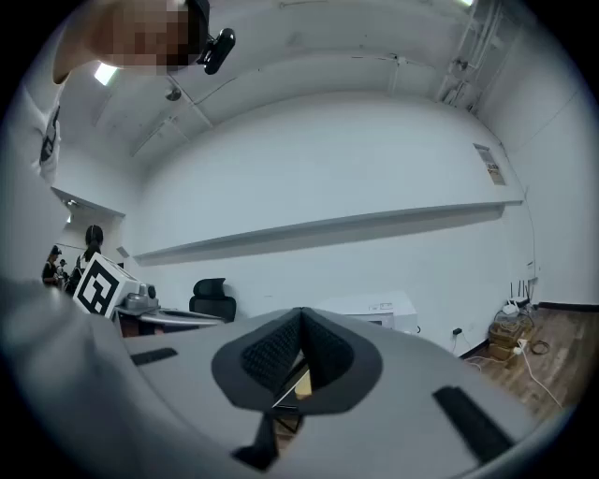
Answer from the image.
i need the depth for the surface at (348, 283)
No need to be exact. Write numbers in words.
One hundred centimetres

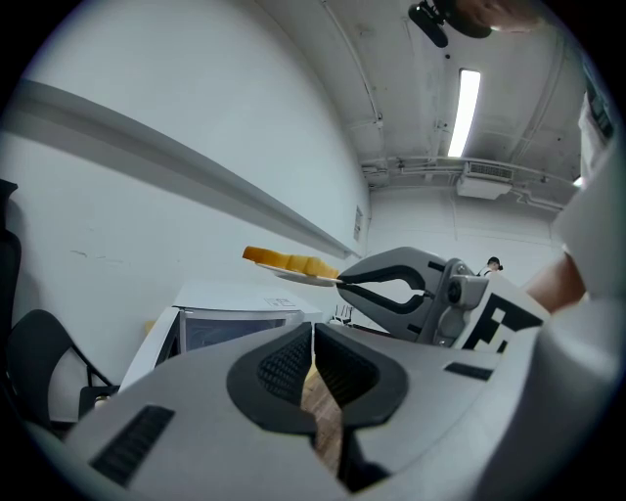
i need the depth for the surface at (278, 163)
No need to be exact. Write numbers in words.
Eighty-five centimetres

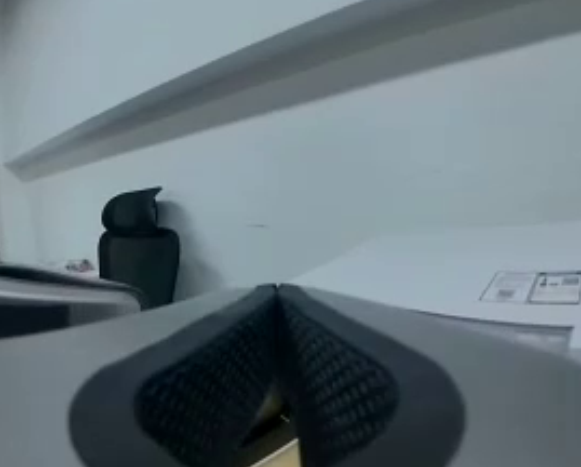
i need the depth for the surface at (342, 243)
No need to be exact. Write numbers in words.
Ninety-three centimetres

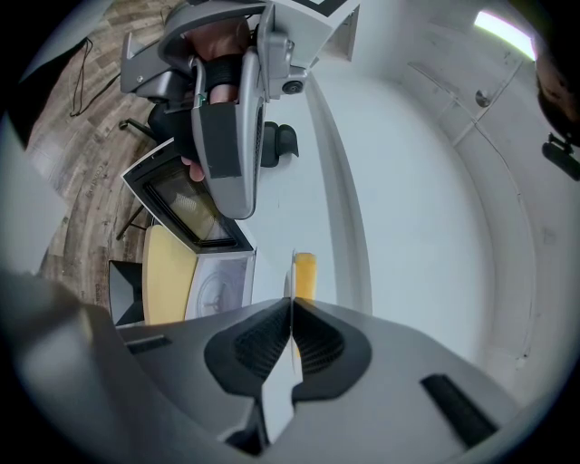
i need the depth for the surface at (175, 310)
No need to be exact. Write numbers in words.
Thirty-two centimetres

